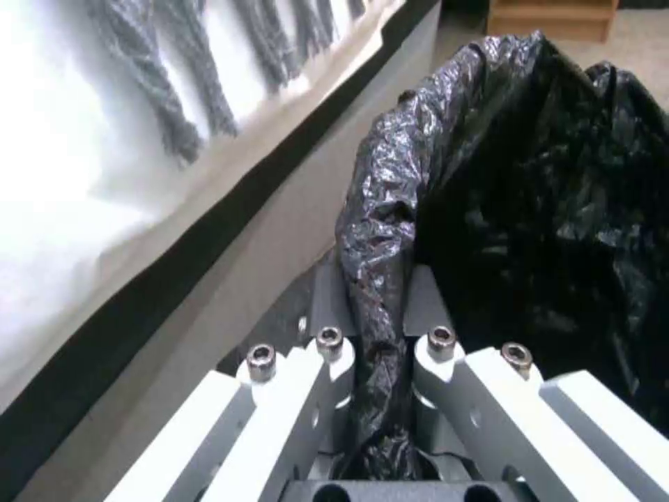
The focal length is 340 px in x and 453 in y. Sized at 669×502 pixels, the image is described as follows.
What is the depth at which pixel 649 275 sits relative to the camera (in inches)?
6.87

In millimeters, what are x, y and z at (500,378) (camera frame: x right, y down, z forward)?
(38, 22, 80)

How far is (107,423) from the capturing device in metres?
0.371

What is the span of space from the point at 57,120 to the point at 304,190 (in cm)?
37.3

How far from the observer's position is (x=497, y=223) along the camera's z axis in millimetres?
188

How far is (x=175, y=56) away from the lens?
245 mm

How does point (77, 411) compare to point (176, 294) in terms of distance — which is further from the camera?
point (176, 294)

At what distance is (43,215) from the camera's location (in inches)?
7.85

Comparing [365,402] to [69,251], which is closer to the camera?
[365,402]

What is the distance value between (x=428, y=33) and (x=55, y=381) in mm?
935

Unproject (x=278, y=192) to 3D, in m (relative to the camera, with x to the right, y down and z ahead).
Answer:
(-0.083, -0.066, 0.494)

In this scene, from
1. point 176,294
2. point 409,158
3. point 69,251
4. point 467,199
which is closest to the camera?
point 409,158

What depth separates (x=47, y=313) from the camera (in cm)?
21.7

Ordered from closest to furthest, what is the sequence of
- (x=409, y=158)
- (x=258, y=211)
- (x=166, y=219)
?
(x=409, y=158) < (x=166, y=219) < (x=258, y=211)

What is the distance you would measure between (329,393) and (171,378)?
0.409 m

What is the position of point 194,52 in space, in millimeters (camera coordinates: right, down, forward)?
(-106, -113, 255)

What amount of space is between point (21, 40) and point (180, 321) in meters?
0.283

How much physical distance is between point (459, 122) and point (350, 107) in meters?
0.507

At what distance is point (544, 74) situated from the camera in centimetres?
15.4

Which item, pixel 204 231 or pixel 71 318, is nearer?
pixel 71 318

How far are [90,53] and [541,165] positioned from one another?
25.9 centimetres

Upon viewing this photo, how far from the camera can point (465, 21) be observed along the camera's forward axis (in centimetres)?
147.4

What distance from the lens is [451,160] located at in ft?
0.504
